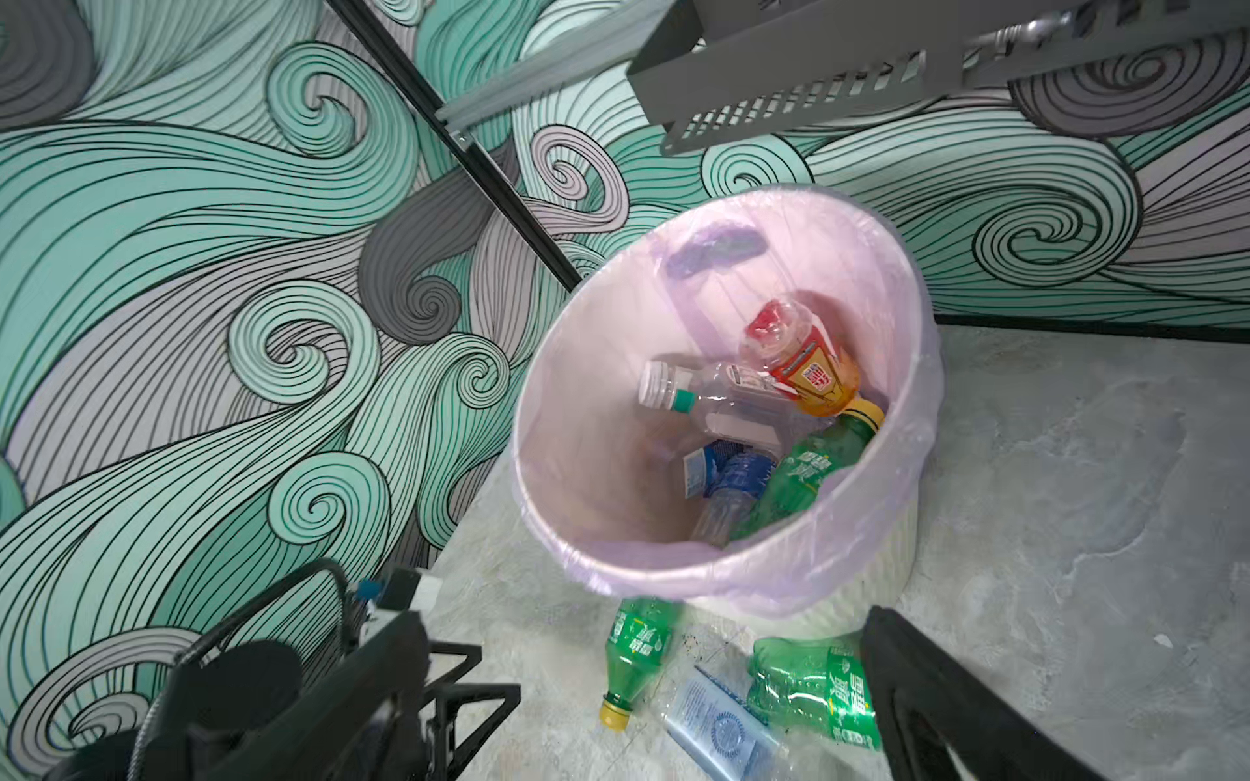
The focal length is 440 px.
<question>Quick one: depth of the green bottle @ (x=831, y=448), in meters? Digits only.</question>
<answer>0.337</answer>
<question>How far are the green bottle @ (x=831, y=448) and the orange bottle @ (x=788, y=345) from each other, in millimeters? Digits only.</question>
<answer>82</answer>
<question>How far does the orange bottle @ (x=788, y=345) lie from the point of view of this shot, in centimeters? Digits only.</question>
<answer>35.9</answer>
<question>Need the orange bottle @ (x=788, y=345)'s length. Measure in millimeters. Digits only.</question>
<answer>102</answer>
